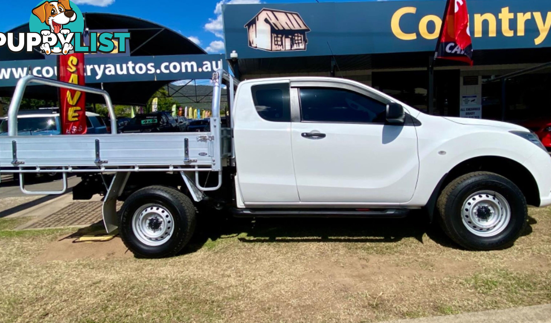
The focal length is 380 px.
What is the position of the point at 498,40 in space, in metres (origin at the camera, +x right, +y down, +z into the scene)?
(5.86, -3.19, 9.91)

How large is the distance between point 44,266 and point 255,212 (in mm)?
2490

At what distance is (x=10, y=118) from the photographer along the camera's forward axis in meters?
4.26

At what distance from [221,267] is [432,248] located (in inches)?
95.5

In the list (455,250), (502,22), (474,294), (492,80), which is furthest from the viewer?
(502,22)

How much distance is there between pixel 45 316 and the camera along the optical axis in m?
3.25

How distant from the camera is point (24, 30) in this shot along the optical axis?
718 inches

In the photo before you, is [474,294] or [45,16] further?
[45,16]

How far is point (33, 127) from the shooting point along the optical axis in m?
11.3

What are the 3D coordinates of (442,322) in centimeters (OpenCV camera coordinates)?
(128, 123, 287)

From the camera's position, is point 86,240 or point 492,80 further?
point 492,80

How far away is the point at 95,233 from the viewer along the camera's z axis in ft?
17.9

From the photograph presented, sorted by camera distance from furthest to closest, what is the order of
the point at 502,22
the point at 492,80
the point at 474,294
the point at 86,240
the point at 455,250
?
the point at 502,22, the point at 492,80, the point at 86,240, the point at 455,250, the point at 474,294

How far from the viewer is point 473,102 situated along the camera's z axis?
1379 centimetres

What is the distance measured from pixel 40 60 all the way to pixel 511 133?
1296cm

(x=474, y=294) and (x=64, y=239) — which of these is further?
(x=64, y=239)

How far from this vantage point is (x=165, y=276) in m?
3.90

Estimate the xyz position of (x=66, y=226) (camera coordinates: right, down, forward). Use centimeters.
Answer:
(-324, 101, 589)

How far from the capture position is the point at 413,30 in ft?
32.7

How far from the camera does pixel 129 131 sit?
17.0 m

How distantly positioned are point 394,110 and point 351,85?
0.61m

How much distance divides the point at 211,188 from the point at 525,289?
322 centimetres

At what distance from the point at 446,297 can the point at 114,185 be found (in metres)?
3.74
